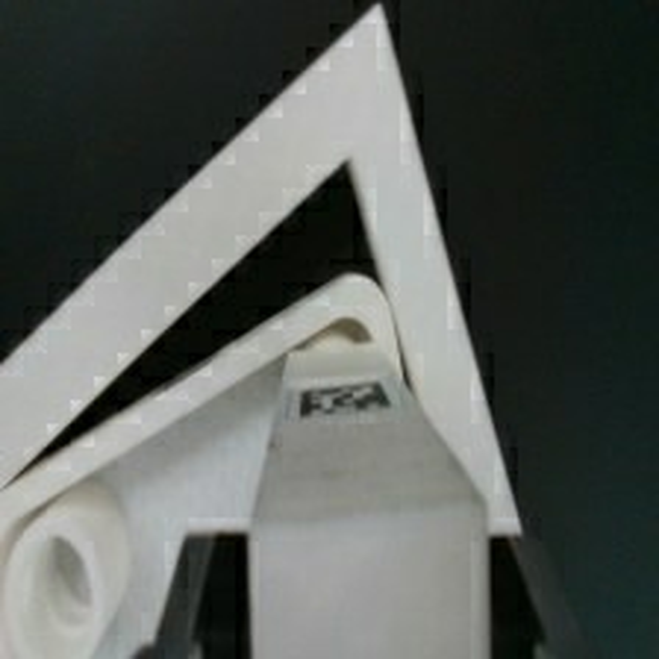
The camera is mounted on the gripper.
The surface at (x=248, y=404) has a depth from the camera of 17.9 cm.
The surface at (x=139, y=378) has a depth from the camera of 17.5 cm.
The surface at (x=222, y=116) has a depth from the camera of 17.3 cm.
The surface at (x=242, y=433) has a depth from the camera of 18.1 cm.
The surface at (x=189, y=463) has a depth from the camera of 18.1 cm.
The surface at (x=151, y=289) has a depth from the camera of 14.9 cm.
